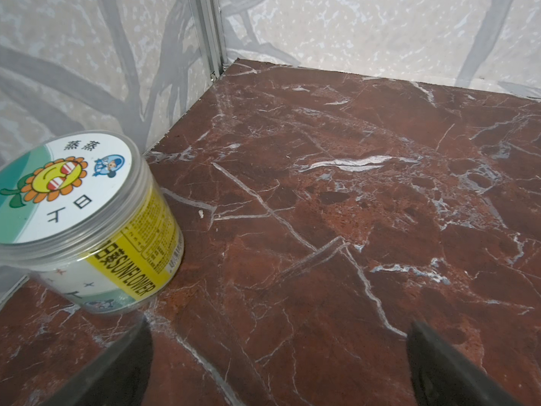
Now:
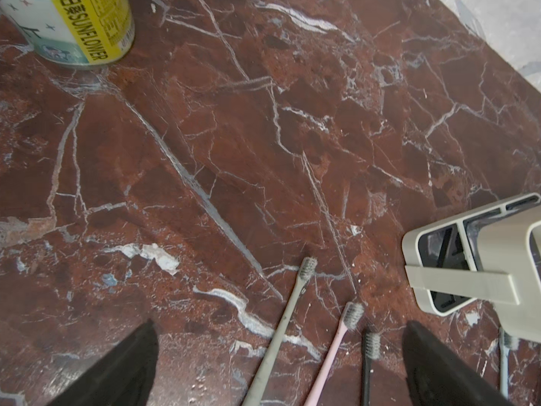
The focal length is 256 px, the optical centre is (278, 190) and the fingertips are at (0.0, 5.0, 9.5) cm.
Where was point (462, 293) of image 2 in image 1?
out of view
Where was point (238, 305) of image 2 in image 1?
out of view
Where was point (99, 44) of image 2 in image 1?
[144, 278]
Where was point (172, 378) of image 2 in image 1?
out of view
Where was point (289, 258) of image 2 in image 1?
out of view
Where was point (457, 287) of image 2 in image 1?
out of view
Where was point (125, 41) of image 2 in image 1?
[173, 261]
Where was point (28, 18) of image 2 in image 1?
[65, 285]
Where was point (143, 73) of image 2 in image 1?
[195, 289]
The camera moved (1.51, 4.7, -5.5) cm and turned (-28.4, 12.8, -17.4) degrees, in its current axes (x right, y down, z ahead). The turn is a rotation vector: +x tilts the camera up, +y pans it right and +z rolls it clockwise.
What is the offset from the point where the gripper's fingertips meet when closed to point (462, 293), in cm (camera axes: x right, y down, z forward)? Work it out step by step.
In image 1: out of view, so can't triangulate
Depth ≈ 21.7 cm
Right of the camera ≈ 15.7 cm
Down from the camera ≈ 8.2 cm
Offset = (right, down, depth) - fingertips = (15.7, 8.2, 21.7) - (0.0, 5.0, 9.5) = (15.7, 3.2, 12.2) cm
If I closed now, would that point be between the fingertips? no
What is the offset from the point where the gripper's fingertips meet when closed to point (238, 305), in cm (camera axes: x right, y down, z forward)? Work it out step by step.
In image 1: out of view, so can't triangulate
Depth ≈ 21.6 cm
Right of the camera ≈ -3.4 cm
Down from the camera ≈ 9.1 cm
Offset = (right, down, depth) - fingertips = (-3.4, 9.1, 21.6) - (0.0, 5.0, 9.5) = (-3.4, 4.1, 12.1) cm
If I closed now, would that point be between the fingertips? no
